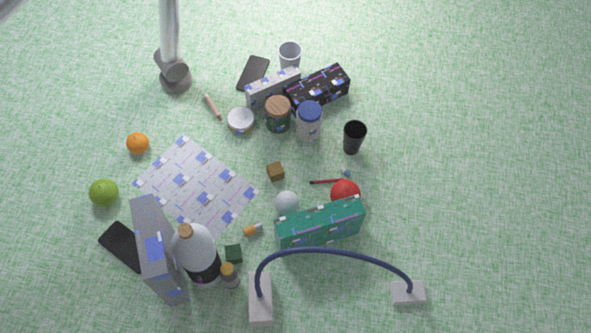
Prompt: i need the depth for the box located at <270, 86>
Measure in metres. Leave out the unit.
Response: 1.42

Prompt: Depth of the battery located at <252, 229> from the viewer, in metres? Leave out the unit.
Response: 1.29

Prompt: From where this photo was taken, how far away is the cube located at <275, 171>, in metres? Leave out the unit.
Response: 1.35

